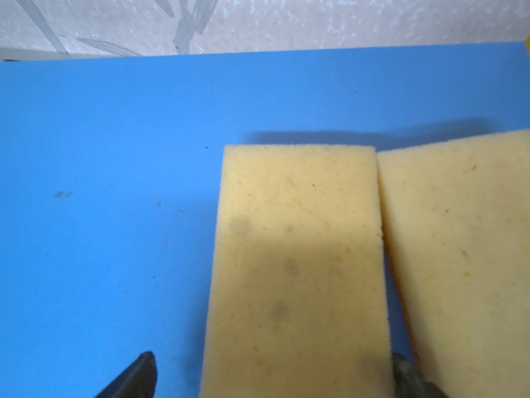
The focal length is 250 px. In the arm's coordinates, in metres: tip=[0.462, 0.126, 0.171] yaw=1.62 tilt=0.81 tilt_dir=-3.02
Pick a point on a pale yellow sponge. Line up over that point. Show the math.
Pale yellow sponge: at (297, 377)
Spot straight below the gripper: (264, 363)
Offset right in the image ≈ 0.011 m
Offset up in the image ≈ -0.001 m
Image right, in the arm's axes = (cos(yaw), sin(yaw)) = (cos(1.62), sin(1.62)) = (-0.049, 0.999)
Image up, in the arm's axes = (-sin(yaw), cos(yaw)) = (-0.999, -0.049)
Move = offset right × image right + offset up × image up = 0.011 × (-0.049, 0.999) + (-0.001) × (-0.999, -0.049) = (0.000, 0.011) m
Goal = tip + move = (0.462, 0.126) + (0.000, 0.011) = (0.462, 0.137) m
Length of the move = √(0.000² + 0.011²) = 0.011 m
Already lined up (within 0.02 m)? 0.011 < 0.02, so yes
